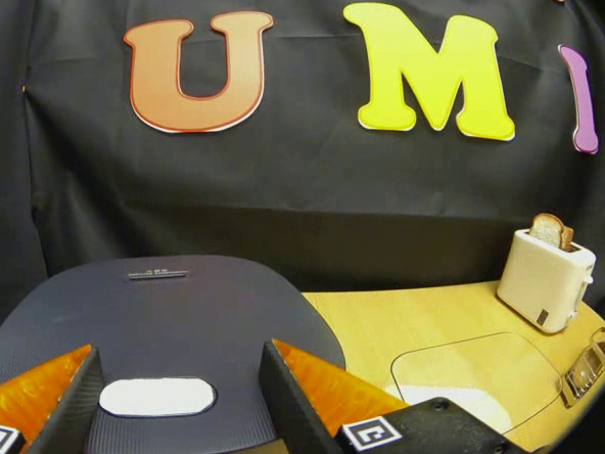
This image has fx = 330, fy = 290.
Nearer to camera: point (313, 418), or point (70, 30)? point (313, 418)
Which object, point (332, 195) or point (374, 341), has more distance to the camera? point (332, 195)
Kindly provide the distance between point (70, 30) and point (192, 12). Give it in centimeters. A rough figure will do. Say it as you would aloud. thirty-one centimetres
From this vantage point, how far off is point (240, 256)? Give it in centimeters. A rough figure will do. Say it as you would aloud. sixty centimetres
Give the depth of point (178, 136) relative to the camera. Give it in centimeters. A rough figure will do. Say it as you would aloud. fifty-four centimetres
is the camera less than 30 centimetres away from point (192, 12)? no
